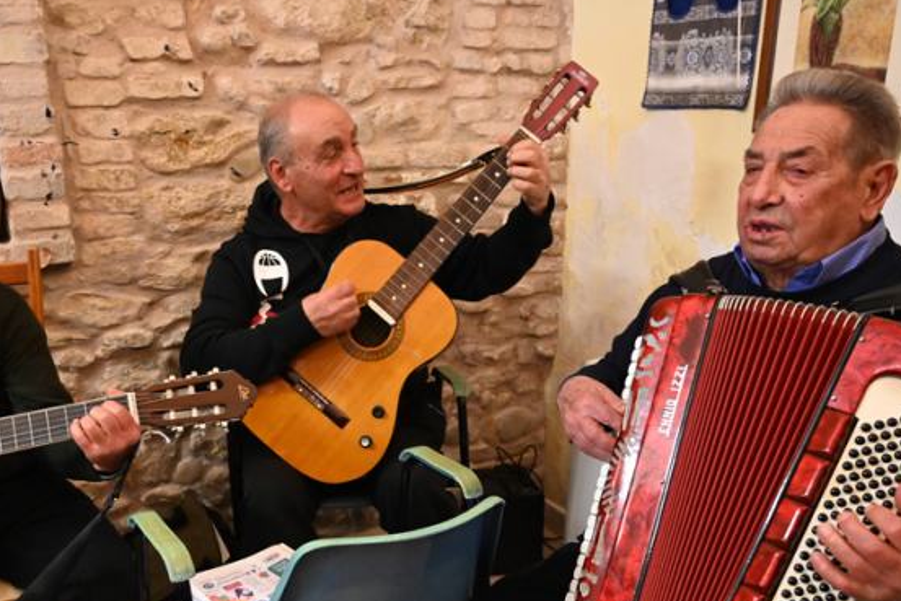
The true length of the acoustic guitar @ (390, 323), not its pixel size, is 0.97 m.
